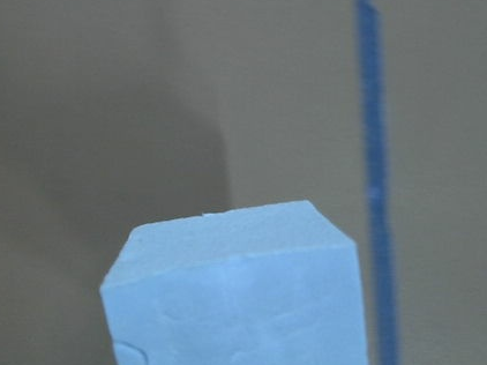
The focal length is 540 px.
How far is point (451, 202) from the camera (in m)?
0.243
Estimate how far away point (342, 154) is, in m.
0.236
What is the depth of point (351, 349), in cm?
13.7
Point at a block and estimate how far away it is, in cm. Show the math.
Position in the image: (238, 303)
Edge pixels: (104, 307), (362, 298)
Apparent span = √((362 − 104)² + (307 − 298)²) = 258 px
Physical span ≈ 6.4 cm
Depth = focal length × physical span ÷ apparent span = 540 × 6.4 ÷ 258 = 13.4 cm
